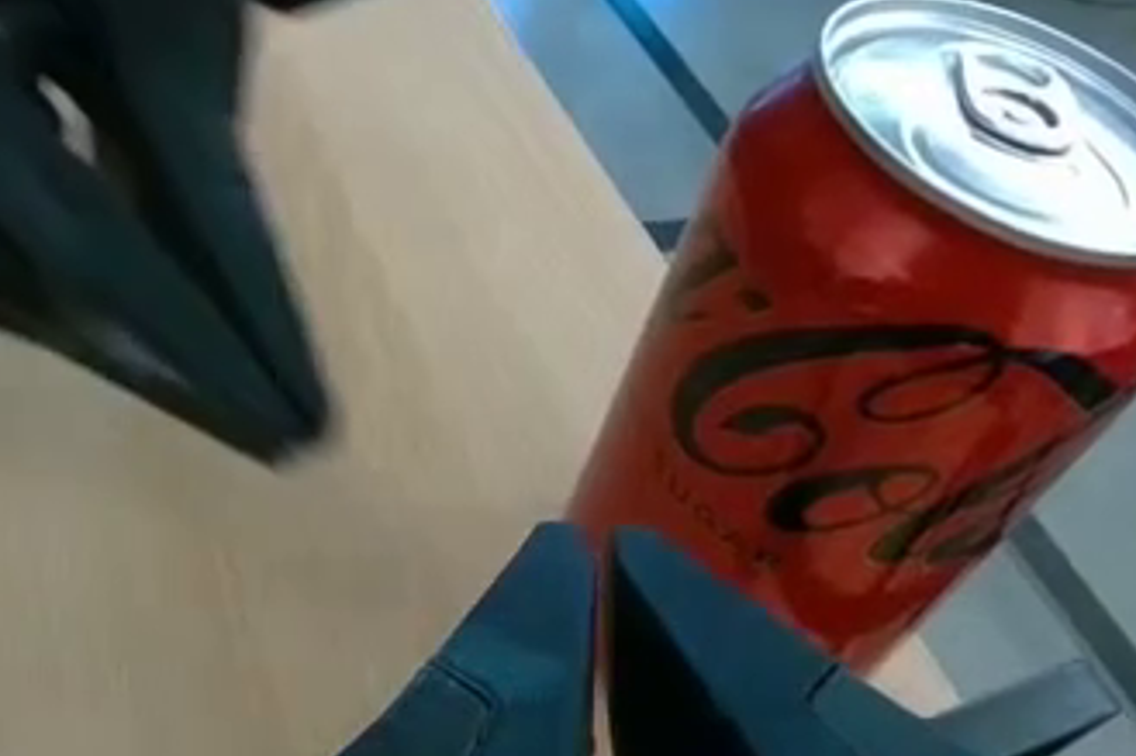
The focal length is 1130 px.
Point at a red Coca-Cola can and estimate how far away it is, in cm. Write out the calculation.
Pixel: (920, 315)
Opposite edges: (696, 222), (1107, 419)
Size in the image = sqrt((1107 - 696)^2 + (419 - 222)^2) = 456 px
Physical size: about 5.8 cm
Depth = focal length * physical size / size in the image = 1130 * 5.8 / 456 = 14.4 cm
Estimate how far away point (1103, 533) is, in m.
1.637
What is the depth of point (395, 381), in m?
0.255
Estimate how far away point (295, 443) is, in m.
0.154
